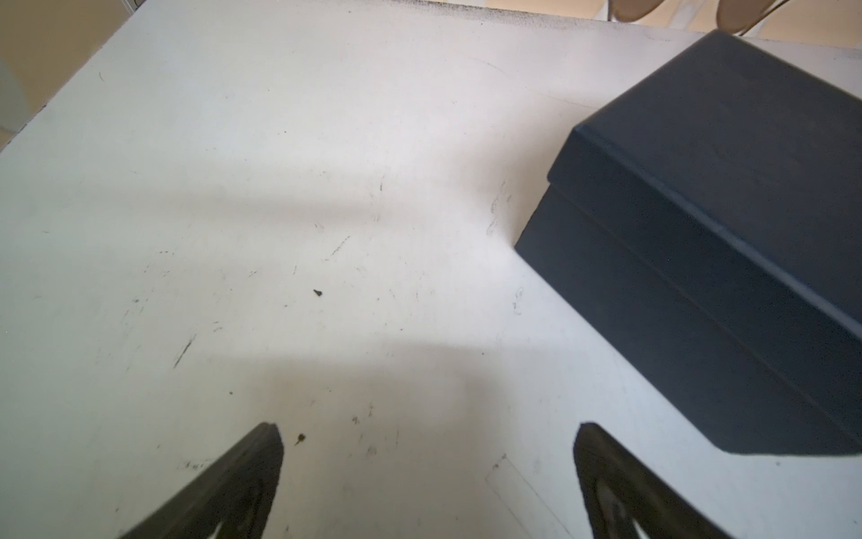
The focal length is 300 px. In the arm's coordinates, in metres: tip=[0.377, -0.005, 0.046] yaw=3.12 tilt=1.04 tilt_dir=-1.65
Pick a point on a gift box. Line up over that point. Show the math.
Gift box: at (722, 233)
Spot straight below the gripper: (421, 447)
Gap right in the image ≈ 0.086 m
Gap up in the image ≈ 0.049 m
Image right, in the arm's axes = (cos(yaw), sin(yaw)) = (cos(3.12), sin(3.12)) = (-1.000, 0.022)
Image up, in the arm's axes = (-sin(yaw), cos(yaw)) = (-0.022, -1.000)
Move = gap right × image right + gap up × image up = 0.086 × (-1.000, 0.022) + 0.049 × (-0.022, -1.000) = (-0.087, -0.047) m
Goal = tip + move = (0.377, -0.005) + (-0.087, -0.047) = (0.290, -0.052) m
Distance to move = √((-0.087)² + (-0.047)²) = 0.099 m
Lined up before the move (within 0.02 m)? 0.099 ≥ 0.02, so no
